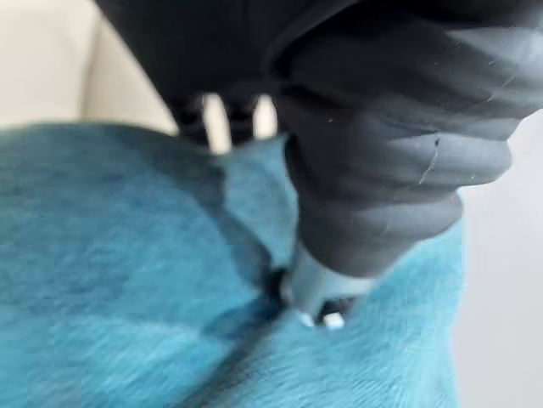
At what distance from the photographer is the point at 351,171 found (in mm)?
63

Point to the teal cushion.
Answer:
[128, 280]

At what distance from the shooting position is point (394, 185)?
0.063 m

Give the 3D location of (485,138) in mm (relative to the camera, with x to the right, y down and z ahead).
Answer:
(49, -19, 63)

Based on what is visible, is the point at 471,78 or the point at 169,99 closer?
the point at 471,78

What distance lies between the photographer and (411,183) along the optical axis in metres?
0.063

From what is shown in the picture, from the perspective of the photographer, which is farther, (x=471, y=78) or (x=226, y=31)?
(x=226, y=31)

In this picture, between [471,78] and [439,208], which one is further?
[439,208]

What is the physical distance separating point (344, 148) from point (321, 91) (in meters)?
0.014

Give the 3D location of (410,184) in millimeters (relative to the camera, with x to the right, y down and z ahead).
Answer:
(31, -8, 63)

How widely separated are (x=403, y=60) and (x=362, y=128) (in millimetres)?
14

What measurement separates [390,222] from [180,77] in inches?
3.81

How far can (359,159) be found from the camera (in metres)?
0.061

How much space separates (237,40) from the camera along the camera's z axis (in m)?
0.089

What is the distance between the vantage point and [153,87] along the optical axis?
0.108 meters

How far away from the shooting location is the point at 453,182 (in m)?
0.065

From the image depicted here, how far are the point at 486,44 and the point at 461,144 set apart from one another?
0.068 ft

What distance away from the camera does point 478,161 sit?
0.064m
